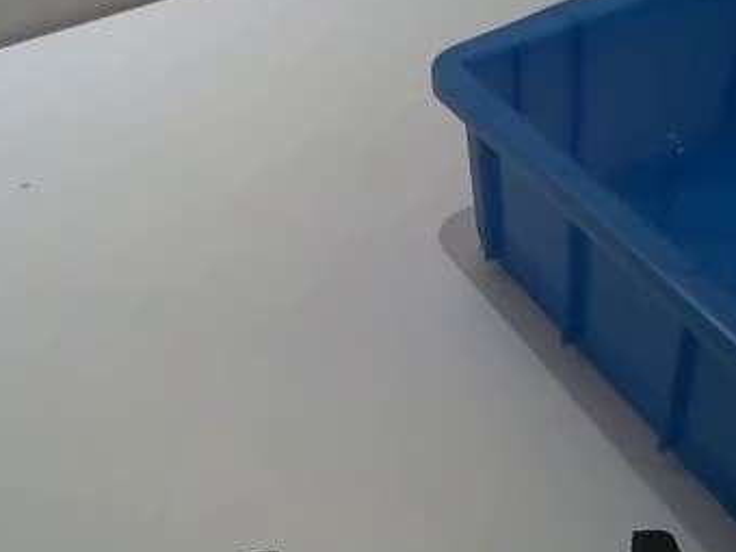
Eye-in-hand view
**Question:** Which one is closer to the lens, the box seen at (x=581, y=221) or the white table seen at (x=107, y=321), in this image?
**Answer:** the box

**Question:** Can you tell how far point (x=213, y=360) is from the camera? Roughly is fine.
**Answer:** about 11 inches

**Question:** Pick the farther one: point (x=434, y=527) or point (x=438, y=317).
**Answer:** point (x=438, y=317)

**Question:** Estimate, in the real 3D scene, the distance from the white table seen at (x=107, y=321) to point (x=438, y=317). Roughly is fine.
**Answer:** about 4 inches

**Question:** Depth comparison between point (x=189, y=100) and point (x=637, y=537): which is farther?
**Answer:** point (x=189, y=100)

